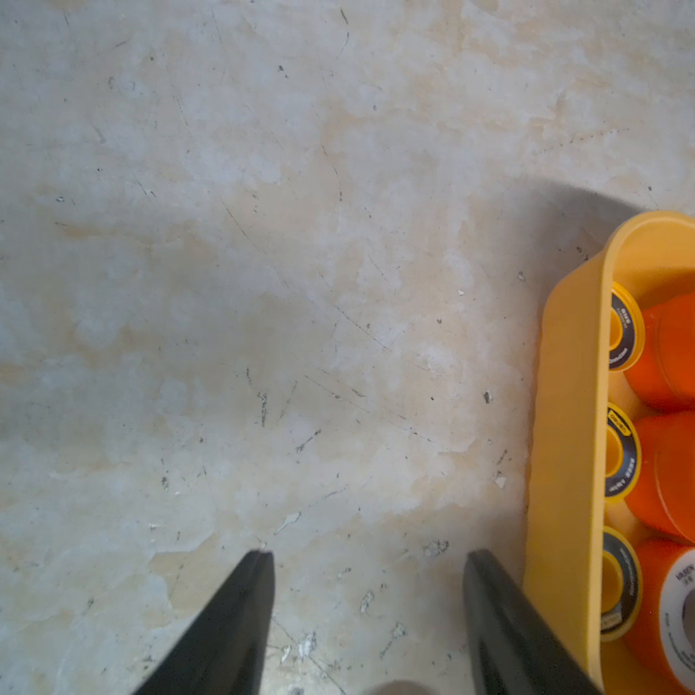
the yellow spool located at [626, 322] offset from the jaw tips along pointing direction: 157 mm
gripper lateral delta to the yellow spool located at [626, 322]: right: 153 mm
